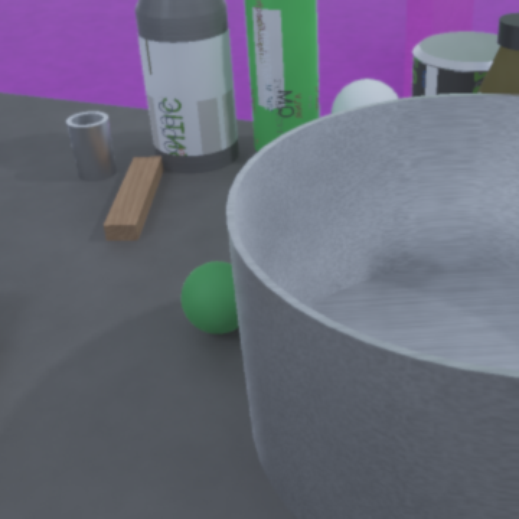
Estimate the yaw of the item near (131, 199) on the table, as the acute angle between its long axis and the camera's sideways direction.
87°

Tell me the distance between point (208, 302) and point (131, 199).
6.7 in

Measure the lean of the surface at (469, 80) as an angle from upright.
0°

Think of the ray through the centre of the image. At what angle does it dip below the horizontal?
32°

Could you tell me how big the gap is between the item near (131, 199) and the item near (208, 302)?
3.9 in

